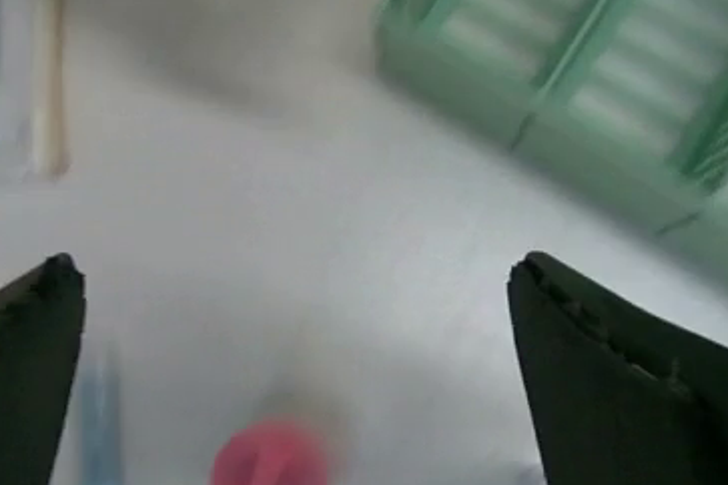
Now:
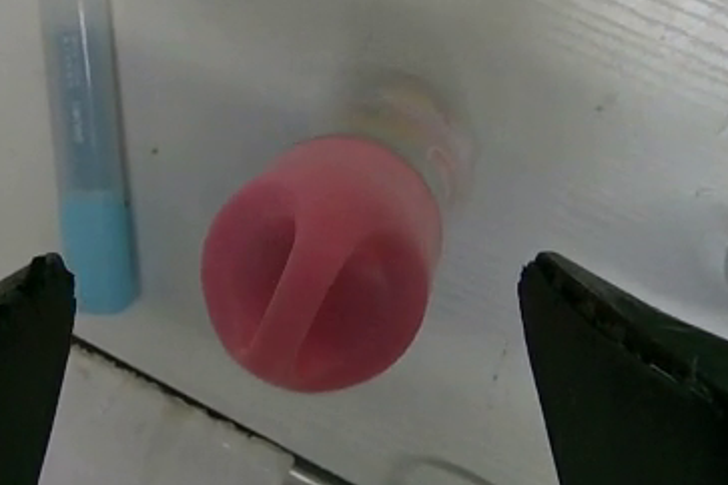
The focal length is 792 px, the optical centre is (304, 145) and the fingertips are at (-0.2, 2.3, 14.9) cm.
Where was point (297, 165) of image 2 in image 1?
[257, 427]
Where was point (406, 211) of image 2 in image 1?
[317, 446]
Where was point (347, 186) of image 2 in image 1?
[283, 432]
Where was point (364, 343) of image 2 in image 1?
out of view
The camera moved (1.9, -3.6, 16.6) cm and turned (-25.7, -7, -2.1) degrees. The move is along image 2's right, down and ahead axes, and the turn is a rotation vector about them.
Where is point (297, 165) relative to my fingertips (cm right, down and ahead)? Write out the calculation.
In image 1: (257, 427)
Lens distortion: small
Without the rotation = (257, 427) rotated by (25.7, 7, 2.1) degrees = (352, 60)
Parallax in y = 60 - 165 = -105 px
Pixels from centre = 60 - 145 = -85 px
Depth = (focal length × move down - pixels from centre × move ahead) / parallax = (792 × (-3.6) - (-85) × 16.6) / (-105) = (-2851.2 - (-1411)) / (-105) = -1440.2 / (-105) = 13.7 cm
Right of the camera = (x - centre x) × depth / focal length = (297 - 304) × 13.7 / 792 = -0.1 cm
Down from the camera = (y - centre y) × depth / focal length = (165 - 145) × 13.7 / 792 = 0.3 cm
From the fingertips = (right, down, depth) - fingertips = (-0.1, 0.3, 13.7) - (-0.2, 2.3, 14.9) = (0.1, -2.0, -1.2) cm
Between the fingers? no
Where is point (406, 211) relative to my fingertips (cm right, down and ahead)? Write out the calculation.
In image 1: (317, 446)
Lens distortion: small
Without the rotation = (317, 446) rotated by (25.7, 7, 2.1) degrees = (408, 80)
Parallax in y = 80 - 211 = -131 px
Pixels from centre = 80 - 145 = -65 px
Depth = (focal length × move down - pixels from centre × move ahead) / parallax = (792 × (-3.6) - (-65) × 16.6) / (-131) = (-2851.2 - (-1079)) / (-131) = -1772.2 / (-131) = 13.5 cm
Right of the camera = (x - centre x) × depth / focal length = (406 - 304) × 13.5 / 792 = 1.7 cm
Down from the camera = (y - centre y) × depth / focal length = (211 - 145) × 13.5 / 792 = 1.1 cm
From the fingertips = (right, down, depth) - fingertips = (1.7, 1.1, 13.5) - (-0.2, 2.3, 14.9) = (1.9, -1.2, -1.4) cm
Between the fingers? no
